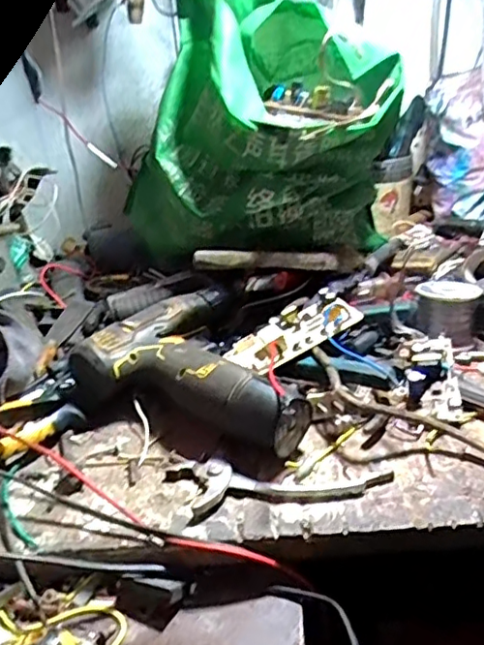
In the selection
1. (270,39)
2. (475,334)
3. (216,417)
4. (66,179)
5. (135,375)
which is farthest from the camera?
(66,179)

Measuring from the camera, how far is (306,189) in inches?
22.38

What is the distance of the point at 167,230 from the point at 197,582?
377 mm

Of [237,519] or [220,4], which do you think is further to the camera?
[220,4]

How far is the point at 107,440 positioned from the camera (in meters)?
0.459

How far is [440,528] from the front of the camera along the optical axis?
35.7 cm

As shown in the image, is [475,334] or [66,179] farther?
[66,179]

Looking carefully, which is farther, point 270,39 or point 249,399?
point 270,39

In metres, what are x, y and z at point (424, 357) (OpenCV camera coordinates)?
(0.140, 0.027, 0.461)

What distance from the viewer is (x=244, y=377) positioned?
0.415 m

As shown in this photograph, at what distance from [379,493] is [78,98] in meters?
0.701

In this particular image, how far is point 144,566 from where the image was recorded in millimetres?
358

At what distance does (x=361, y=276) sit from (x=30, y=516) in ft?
1.264

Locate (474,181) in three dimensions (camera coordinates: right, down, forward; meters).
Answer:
(0.326, -0.197, 0.850)

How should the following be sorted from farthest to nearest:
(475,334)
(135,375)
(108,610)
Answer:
1. (475,334)
2. (135,375)
3. (108,610)

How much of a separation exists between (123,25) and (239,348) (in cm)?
51.6

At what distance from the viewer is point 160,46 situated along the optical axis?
806 millimetres

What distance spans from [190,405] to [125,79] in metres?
0.565

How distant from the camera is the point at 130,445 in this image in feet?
1.473

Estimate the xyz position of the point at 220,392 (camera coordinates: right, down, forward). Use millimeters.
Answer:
(-15, 49, 413)

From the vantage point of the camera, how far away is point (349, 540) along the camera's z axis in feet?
1.187

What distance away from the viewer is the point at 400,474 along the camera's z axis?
1.300 ft

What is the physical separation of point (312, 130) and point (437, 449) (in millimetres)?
280
